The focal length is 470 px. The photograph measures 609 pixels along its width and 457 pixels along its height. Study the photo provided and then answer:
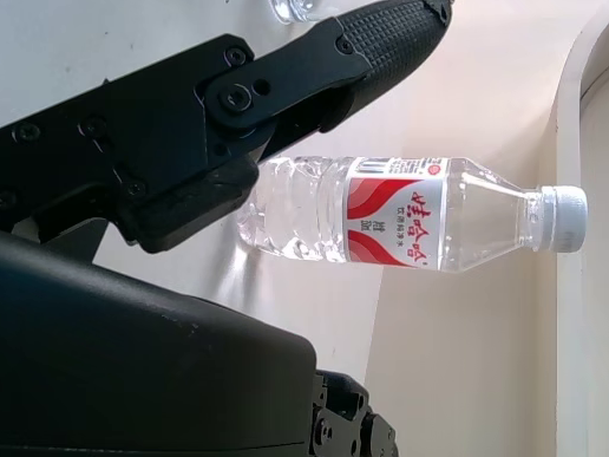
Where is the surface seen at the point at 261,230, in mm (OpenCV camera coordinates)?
(-25, 1, 269)

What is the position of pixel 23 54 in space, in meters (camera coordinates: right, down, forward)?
(-0.085, -0.052, 0.134)

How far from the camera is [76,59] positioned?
0.498 feet

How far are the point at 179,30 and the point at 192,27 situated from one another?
0.010m

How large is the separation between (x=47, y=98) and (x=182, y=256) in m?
0.099

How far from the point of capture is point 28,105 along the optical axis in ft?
0.451

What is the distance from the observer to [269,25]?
0.282m

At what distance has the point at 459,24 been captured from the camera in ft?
2.476

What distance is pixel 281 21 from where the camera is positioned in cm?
29.5

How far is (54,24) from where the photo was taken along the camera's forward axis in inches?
5.62

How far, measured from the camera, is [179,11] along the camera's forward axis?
199mm

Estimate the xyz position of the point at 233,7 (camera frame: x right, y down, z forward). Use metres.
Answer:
(-0.038, -0.116, 0.239)

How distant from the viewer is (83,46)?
0.504 ft

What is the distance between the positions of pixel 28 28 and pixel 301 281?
258 millimetres

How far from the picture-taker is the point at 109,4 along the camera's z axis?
0.532 ft
